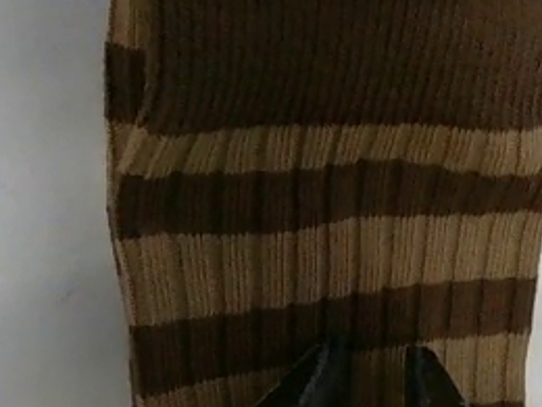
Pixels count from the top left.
[request] From where this photo was taken, how far away is the surface at (188, 105), in cm? Just the number.
[reply] 12.4
[request] Estimate how far from the lens the surface at (165, 38) is. Give it in cm. Just the number.
[reply] 12.0
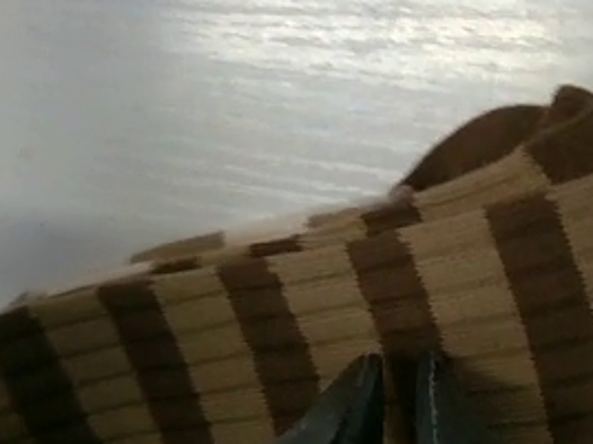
[request] From where this photo was taken, how far away is the surface at (264, 363), in cm? Just the number.
[reply] 16.3
[request] Estimate how far from the lens the surface at (512, 16) is. Give it in cm. Just the number.
[reply] 16.2
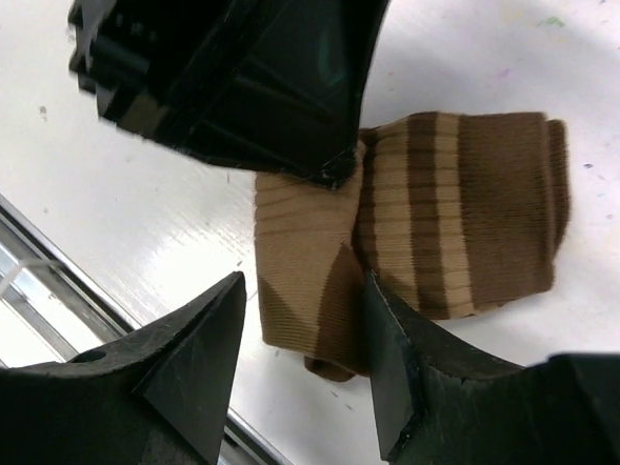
[request] From where this photo was taken, how far away is the surface at (526, 253), in cm? Just the number.
[reply] 14.5
[request] Estimate how far from the lens the surface at (399, 330) is. Give it in cm. Just the number.
[reply] 9.1
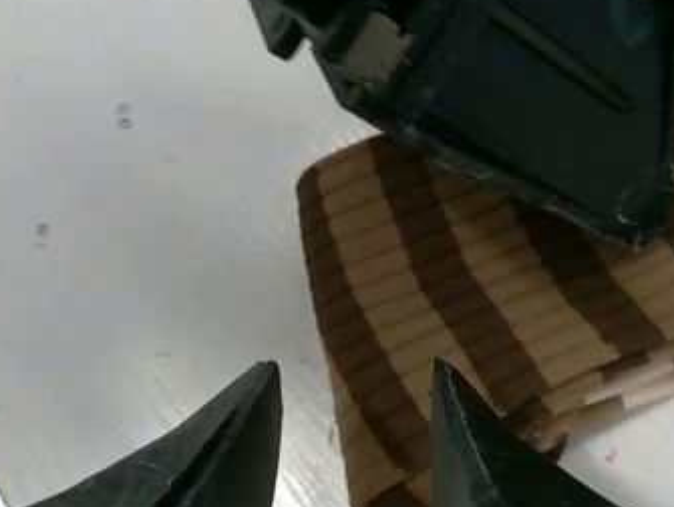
[request] From where this photo was taken, how far away is the surface at (465, 369), in cm? Just the number.
[reply] 17.0
[request] Estimate how far from the lens the surface at (596, 161) is. Give it in cm. Just the number.
[reply] 15.0
